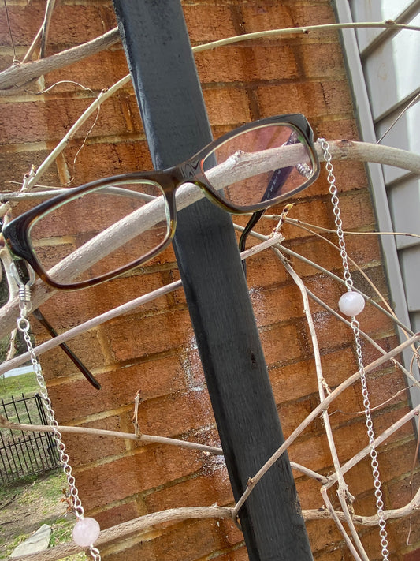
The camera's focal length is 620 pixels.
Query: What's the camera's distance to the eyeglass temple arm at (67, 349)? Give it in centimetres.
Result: 33.0 centimeters
